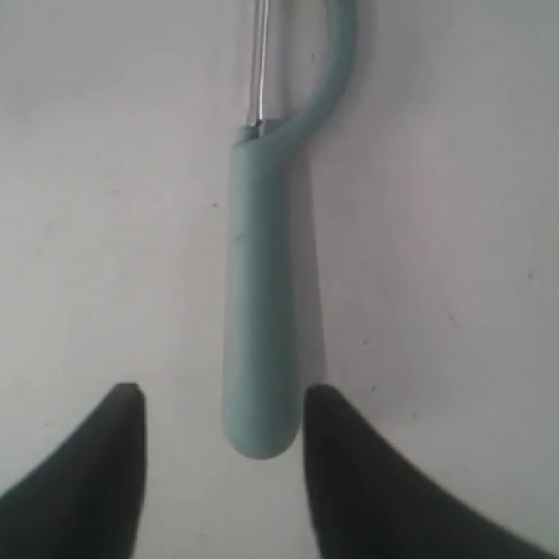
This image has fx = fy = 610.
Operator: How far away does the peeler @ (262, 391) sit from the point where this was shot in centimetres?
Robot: ~18.1 cm.
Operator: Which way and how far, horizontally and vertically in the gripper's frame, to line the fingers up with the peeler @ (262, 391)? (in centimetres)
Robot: Right by 1.4 cm; down by 2.5 cm.
